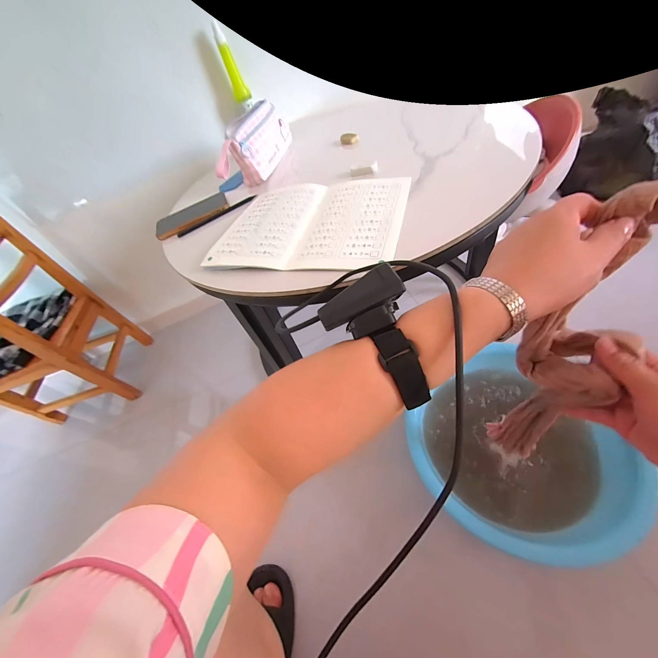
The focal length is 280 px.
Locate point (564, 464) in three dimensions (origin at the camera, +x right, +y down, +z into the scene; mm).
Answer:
(425, 245, 507)

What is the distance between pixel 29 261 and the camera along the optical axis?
75.8 centimetres

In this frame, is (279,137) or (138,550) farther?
(279,137)

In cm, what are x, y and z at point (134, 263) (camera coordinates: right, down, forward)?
(-72.4, -24.4, 104.6)

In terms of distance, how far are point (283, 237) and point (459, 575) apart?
684 millimetres

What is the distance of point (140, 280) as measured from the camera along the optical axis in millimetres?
1065

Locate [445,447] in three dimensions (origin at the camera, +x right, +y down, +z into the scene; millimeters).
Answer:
(228, 231, 548)

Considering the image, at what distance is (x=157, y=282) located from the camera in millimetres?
1108

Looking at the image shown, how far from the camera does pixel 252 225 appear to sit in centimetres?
44.8

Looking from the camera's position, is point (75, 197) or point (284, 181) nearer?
point (284, 181)

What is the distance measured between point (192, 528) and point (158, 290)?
1172 millimetres

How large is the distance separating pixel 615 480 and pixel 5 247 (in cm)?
137.9

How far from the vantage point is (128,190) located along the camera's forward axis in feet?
3.263

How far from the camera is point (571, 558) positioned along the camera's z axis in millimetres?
382

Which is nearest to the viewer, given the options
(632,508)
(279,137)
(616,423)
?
(616,423)

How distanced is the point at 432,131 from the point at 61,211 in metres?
1.103

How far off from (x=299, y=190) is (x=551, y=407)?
489mm

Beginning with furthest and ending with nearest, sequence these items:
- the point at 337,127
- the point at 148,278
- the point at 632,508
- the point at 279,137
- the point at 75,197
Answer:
the point at 148,278 → the point at 75,197 → the point at 337,127 → the point at 279,137 → the point at 632,508

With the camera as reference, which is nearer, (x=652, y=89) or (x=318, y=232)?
(x=318, y=232)

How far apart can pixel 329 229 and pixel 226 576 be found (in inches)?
14.64

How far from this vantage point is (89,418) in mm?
1141

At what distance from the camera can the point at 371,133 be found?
1.947ft

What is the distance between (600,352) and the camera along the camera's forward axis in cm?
28.1
